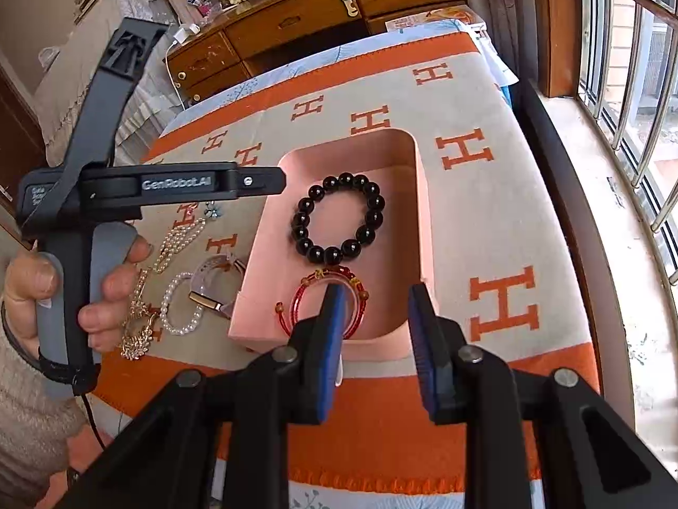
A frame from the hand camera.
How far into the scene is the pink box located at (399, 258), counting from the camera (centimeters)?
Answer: 23.7
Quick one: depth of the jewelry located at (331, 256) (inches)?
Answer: 9.6
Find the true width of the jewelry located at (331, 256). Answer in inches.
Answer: 3.3
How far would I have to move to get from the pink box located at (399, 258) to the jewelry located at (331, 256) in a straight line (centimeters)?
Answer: 5.2
